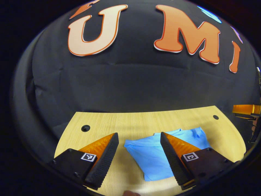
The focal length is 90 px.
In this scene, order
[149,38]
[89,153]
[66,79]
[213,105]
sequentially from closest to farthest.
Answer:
[89,153]
[149,38]
[66,79]
[213,105]

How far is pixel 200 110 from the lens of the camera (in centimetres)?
47.4

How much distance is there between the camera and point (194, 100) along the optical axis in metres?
0.444

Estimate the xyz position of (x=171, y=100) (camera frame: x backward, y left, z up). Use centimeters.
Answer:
(-44.0, -22.6, -1.4)

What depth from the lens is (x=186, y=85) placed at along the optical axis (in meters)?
0.368

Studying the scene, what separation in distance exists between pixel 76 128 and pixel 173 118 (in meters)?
0.566

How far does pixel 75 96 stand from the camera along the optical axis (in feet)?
1.445

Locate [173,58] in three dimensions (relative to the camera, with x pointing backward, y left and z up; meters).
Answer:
(-0.288, -0.170, 0.187)

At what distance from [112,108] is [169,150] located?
440 mm

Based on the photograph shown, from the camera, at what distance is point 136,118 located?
48.2 cm

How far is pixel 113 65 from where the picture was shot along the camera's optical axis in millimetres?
334

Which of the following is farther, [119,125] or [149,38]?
[119,125]

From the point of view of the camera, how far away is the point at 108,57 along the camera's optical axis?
313 mm

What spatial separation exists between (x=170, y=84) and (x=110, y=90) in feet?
0.947

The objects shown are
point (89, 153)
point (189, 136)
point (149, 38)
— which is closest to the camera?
point (89, 153)

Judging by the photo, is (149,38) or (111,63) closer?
(149,38)

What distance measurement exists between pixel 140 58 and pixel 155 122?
367 mm

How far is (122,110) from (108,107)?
0.087 meters

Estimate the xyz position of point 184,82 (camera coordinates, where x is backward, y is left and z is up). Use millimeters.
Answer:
(-358, -258, 87)

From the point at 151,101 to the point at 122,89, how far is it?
0.547 ft

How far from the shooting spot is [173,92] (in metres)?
0.405

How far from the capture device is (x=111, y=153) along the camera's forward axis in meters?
0.096

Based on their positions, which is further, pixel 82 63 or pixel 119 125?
pixel 119 125
